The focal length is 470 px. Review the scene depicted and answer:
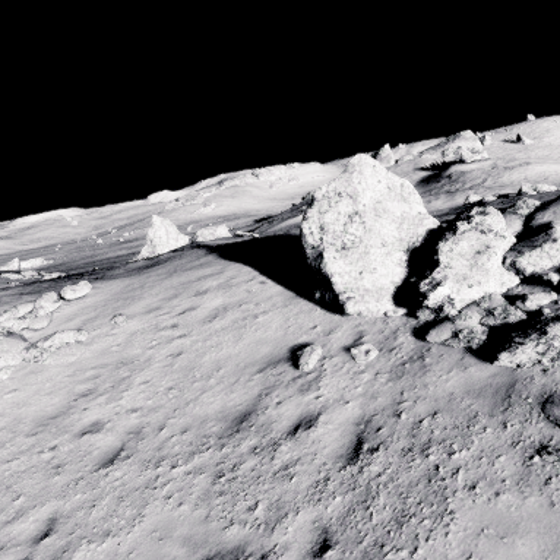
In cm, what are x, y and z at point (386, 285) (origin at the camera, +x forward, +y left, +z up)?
(1006, -227, -7)

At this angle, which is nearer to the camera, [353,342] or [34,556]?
[34,556]

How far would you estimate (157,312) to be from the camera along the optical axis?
1307 centimetres

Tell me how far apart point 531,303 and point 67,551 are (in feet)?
26.3

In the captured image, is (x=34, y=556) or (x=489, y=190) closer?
(x=34, y=556)

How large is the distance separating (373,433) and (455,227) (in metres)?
4.96

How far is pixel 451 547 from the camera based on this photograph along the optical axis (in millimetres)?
5339

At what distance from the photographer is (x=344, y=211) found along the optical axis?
11117mm

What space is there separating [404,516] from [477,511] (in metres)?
0.81

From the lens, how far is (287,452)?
7.37 metres

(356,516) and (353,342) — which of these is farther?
(353,342)

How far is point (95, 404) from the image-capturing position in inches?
389

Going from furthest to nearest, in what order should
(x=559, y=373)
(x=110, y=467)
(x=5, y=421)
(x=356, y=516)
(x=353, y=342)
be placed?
(x=5, y=421), (x=353, y=342), (x=110, y=467), (x=559, y=373), (x=356, y=516)

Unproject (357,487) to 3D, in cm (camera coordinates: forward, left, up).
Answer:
(645, -99, -259)

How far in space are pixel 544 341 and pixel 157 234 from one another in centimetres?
3005

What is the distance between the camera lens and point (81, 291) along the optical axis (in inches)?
608

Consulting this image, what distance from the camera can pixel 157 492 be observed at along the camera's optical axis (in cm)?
743

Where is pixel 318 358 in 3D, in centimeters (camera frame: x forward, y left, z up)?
(920, -72, -143)

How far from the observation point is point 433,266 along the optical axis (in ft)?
31.7

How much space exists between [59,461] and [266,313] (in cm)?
504

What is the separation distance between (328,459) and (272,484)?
83 cm

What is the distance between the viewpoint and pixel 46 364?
11.8m

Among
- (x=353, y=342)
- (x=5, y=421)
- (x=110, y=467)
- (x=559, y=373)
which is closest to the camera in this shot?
(x=559, y=373)
